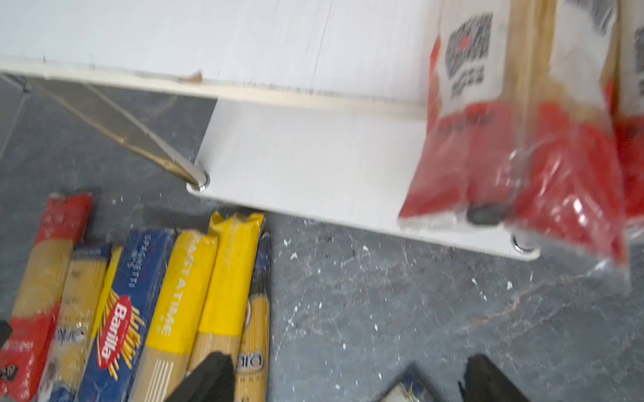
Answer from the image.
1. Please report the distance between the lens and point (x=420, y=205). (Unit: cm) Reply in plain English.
Point (x=420, y=205) appears at a camera distance of 13.5 centimeters.
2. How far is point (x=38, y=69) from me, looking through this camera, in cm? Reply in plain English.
The z-distance from the camera to point (x=38, y=69) is 23.7 centimeters.
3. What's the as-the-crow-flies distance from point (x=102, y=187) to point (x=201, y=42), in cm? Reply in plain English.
Going straight from point (x=102, y=187) to point (x=201, y=42) covers 53.1 centimeters.
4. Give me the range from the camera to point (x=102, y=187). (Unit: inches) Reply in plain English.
The camera sees point (x=102, y=187) at a depth of 24.6 inches.
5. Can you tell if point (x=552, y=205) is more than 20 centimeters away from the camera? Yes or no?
no
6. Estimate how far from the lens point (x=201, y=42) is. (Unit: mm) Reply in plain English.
The z-distance from the camera to point (x=201, y=42) is 206 millimeters.
